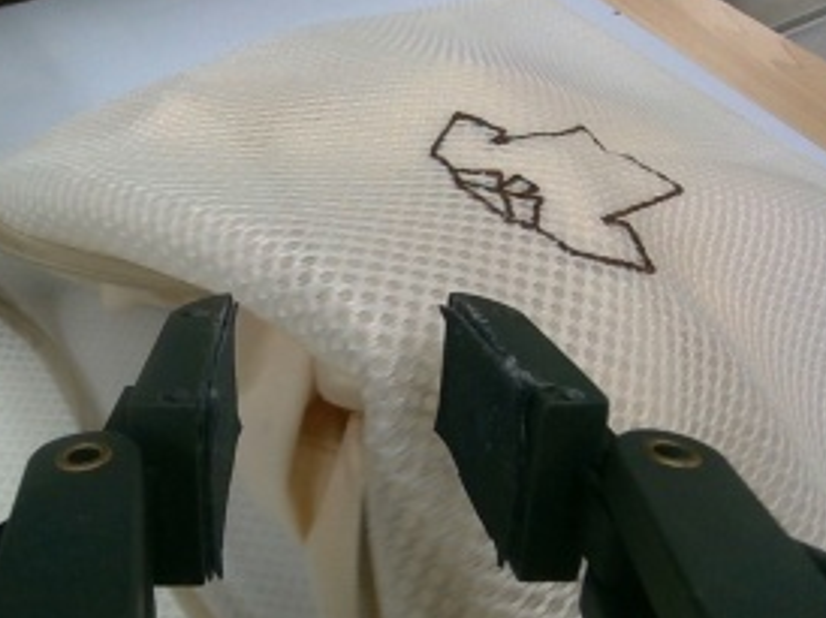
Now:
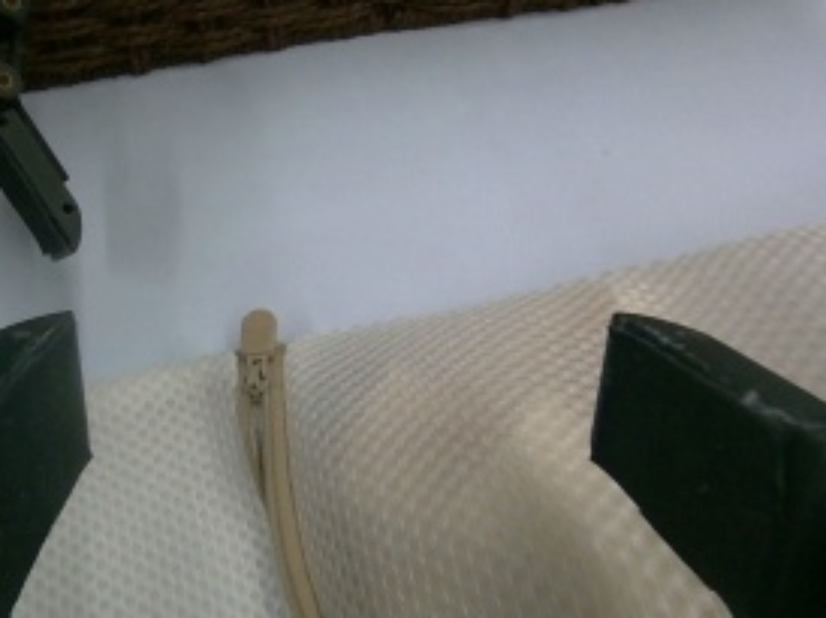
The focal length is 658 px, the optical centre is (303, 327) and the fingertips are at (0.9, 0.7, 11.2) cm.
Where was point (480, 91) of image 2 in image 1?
[134, 19]
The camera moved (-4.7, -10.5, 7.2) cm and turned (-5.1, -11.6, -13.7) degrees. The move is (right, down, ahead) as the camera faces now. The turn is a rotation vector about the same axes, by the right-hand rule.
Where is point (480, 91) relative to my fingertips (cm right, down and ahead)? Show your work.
In image 1: (134, 19)
Lens distortion: small
With the camera's turn undone = (134, 19) rotated by (5.1, 11.6, 13.7) degrees = (351, -65)
Shift in y = -65 - 91 = -156 px
Pixels from centre = -65 - 327 = -392 px
Depth = (focal length * move down - pixels from centre * move ahead) / shift = (658 * (-10.5) - (-392) * 7.2) / (-156) = (-6909 - (-2822.4)) / (-156) = -4086.6 / (-156) = 26.2 cm
Right of the camera = (x - centre x) * depth / focal length = (480 - 303) * 26.2 / 658 = 7.0 cm
Down from the camera = (y - centre y) * depth / focal length = (91 - 327) * 26.2 / 658 = -9.4 cm
Offset = (right, down, depth) - fingertips = (7.0, -9.4, 26.2) - (0.9, 0.7, 11.2) = (6.1, -10.1, 15.0) cm
Would the fingertips close on that exact spot? no
